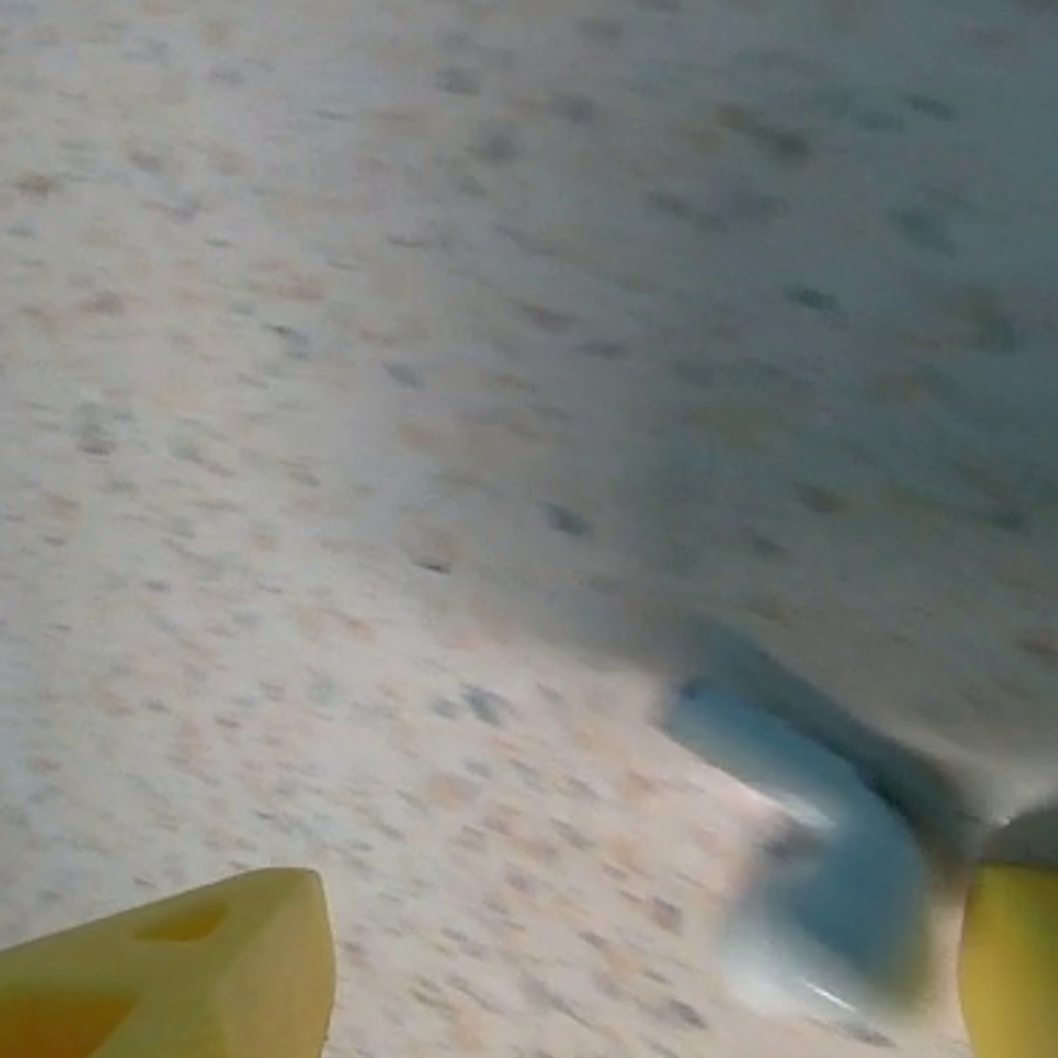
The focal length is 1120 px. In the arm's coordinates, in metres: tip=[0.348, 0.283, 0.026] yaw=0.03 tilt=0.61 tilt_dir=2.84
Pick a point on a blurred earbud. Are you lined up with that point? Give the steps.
Blurred earbud: pixel (817, 863)
Going straight down, the gripper lands at: (736, 833)
Error right in the picture ≈ 0.010 m
Error up in the picture ≈ 0.002 m
Picture right, in the arm's axes = (cos(yaw), sin(yaw)) = (cos(0.03), sin(0.03)) = (1.000, 0.030)
Picture up, in the arm's axes = (-sin(yaw), cos(yaw)) = (-0.030, 1.000)
Move = error right × picture right + error up × picture up = 0.010 × (1.000, 0.030) + 0.002 × (-0.030, 1.000) = (0.010, 0.002) m
Target = tip + move = (0.348, 0.283) + (0.010, 0.002) = (0.358, 0.285) m
Length of the move = √(0.010² + 0.002²) = 0.010 m
Lined up (within 0.02 m)? 0.010 < 0.02, so yes
